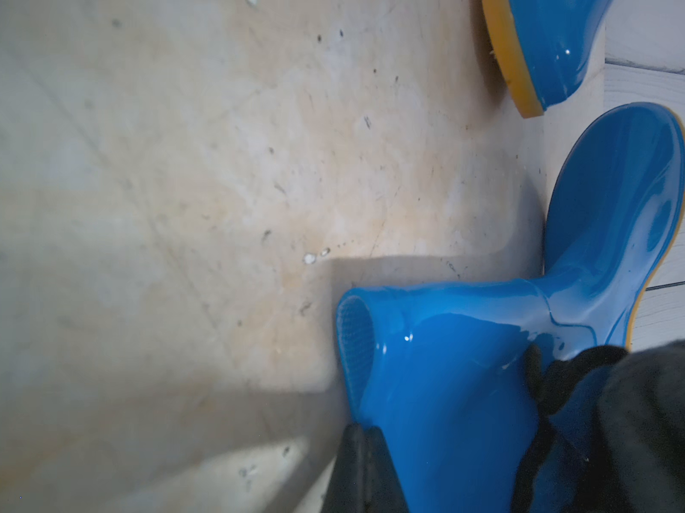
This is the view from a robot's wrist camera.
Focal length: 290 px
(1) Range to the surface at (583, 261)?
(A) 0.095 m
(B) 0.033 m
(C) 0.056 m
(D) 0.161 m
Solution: D
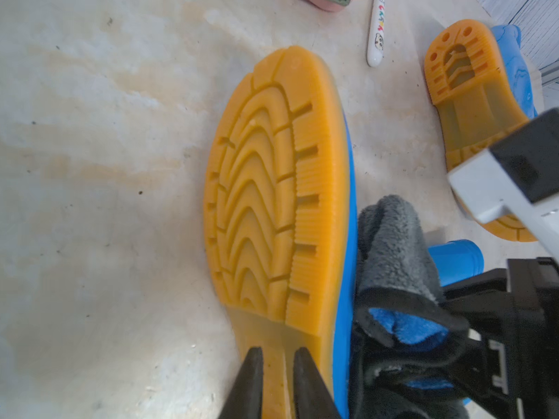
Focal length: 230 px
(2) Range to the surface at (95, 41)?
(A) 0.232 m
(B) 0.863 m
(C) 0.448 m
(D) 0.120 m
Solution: D
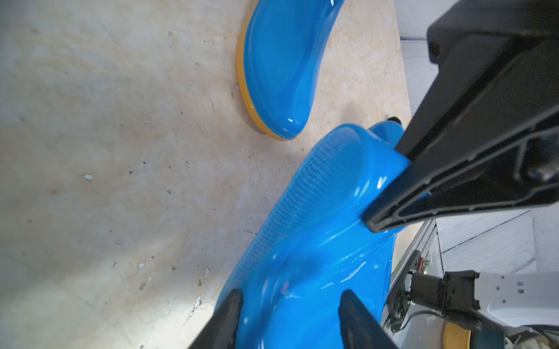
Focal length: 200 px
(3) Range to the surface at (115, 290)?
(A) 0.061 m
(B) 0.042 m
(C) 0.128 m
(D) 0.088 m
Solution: C
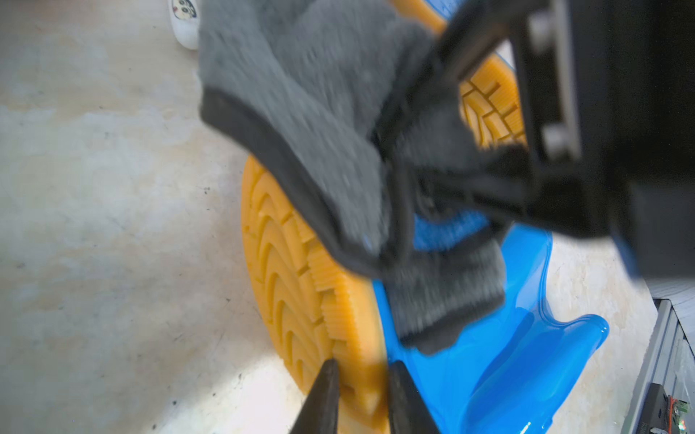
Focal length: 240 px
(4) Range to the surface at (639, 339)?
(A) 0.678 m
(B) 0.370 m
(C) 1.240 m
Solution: B
